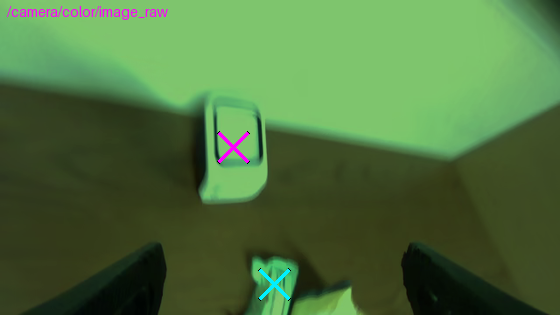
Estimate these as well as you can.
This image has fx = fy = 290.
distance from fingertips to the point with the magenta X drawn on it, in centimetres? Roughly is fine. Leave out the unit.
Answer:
26
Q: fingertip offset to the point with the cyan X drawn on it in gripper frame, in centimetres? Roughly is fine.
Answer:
left by 1; down by 21; forward by 17
